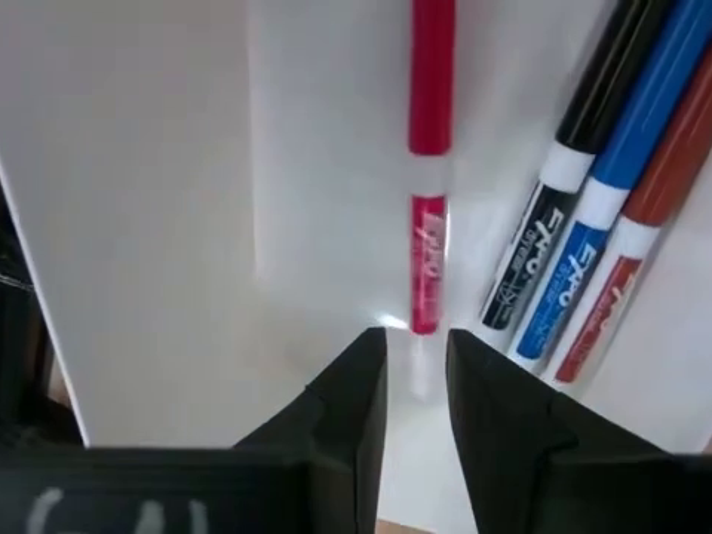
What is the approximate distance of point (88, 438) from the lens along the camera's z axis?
107 mm

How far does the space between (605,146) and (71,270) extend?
0.399 ft

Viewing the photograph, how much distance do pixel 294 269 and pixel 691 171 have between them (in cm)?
11.9

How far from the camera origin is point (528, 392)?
73 mm

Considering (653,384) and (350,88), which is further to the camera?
(653,384)

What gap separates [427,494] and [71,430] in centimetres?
17.8

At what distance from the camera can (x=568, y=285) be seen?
0.135 m

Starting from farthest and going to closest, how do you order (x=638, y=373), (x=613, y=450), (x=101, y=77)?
(x=638, y=373)
(x=101, y=77)
(x=613, y=450)

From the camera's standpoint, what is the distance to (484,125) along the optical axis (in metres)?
0.127

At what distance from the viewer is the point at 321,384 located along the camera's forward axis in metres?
0.076

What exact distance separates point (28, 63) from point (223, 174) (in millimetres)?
65

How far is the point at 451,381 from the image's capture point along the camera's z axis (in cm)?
9.7

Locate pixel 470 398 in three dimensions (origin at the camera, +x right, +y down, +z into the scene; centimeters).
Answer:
(2.1, 2.3, 8.5)

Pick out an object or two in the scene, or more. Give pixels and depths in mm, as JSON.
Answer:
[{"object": "red marker", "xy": [427, 163], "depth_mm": 137}]

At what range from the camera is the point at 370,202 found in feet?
0.484

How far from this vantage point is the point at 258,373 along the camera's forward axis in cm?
19.1

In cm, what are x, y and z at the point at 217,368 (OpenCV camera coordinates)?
(-4.5, 3.3, 16.0)

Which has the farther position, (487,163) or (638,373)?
(638,373)
